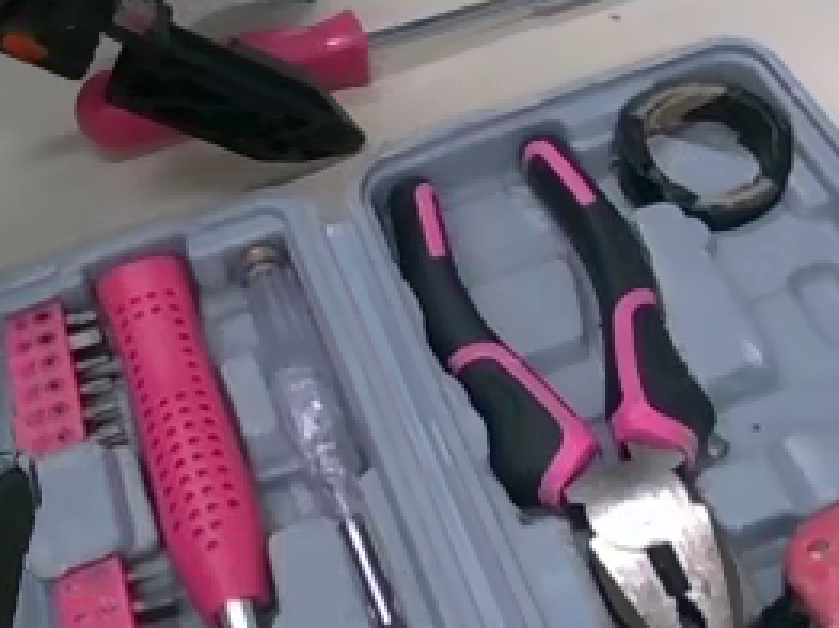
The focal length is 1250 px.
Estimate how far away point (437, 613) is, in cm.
25.2
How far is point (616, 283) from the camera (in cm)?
28.8
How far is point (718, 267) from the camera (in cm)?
29.8
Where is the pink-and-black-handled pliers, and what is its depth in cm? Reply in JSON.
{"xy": [651, 539], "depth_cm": 25.2}
